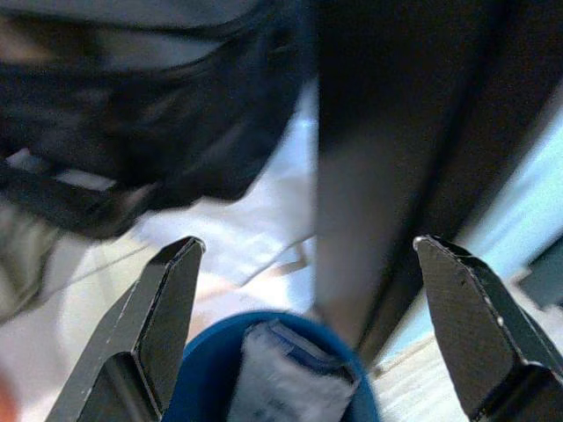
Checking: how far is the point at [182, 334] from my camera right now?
Depth: 9.1 centimeters.
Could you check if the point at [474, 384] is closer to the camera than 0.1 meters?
yes
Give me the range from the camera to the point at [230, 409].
66.6 centimeters, roughly.
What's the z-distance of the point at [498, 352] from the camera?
The point at [498, 352] sits about 7.1 centimeters away.
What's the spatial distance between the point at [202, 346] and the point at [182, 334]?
My estimate is 45.7 centimeters.
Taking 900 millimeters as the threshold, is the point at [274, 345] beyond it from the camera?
no
